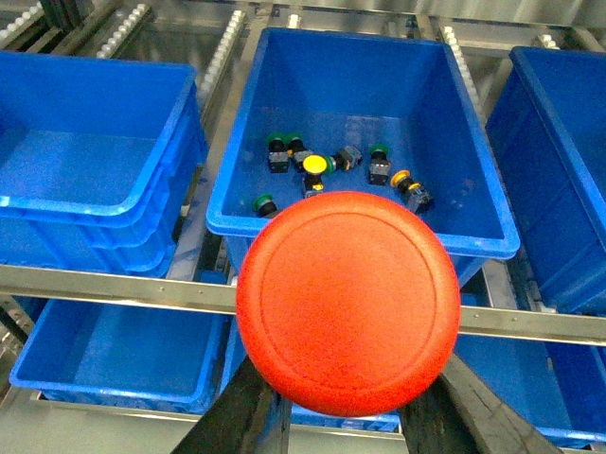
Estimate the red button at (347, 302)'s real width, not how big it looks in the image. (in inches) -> About 1.6 inches.
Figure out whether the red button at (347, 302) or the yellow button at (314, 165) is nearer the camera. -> The red button.
